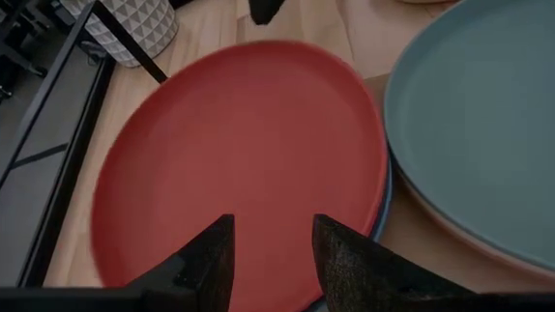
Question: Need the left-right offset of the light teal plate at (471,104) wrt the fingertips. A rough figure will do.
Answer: 0.12 metres right.

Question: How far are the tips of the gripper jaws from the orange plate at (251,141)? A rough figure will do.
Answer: 0.11 metres.

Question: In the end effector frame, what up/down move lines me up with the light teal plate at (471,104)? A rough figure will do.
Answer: 0.03 metres up.

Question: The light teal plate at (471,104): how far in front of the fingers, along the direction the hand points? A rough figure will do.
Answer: 0.08 metres.

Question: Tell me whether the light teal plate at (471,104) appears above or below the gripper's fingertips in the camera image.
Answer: Above.

